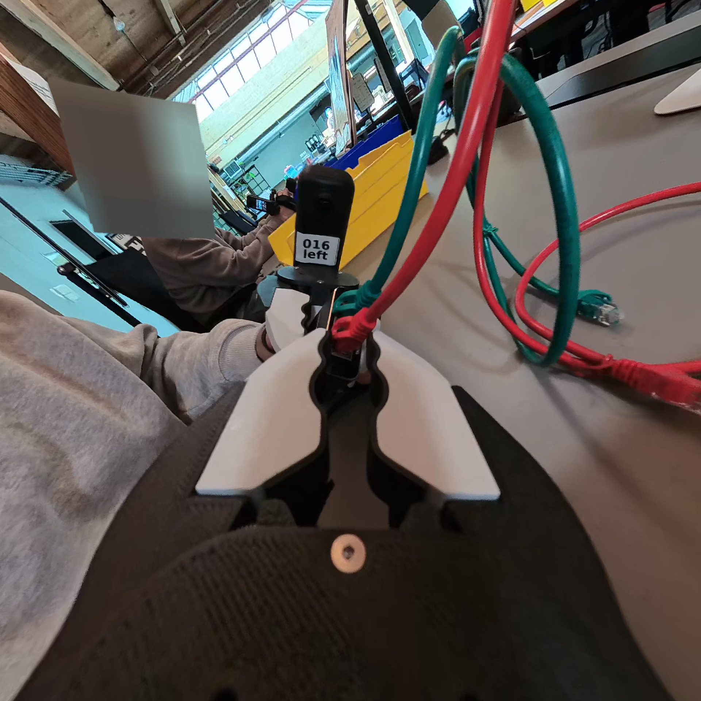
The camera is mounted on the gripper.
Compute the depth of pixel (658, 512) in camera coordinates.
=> 11.3 cm
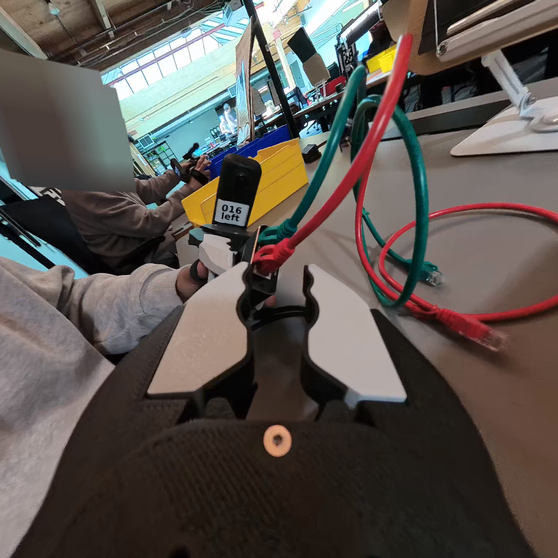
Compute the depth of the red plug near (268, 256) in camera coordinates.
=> 14.9 cm
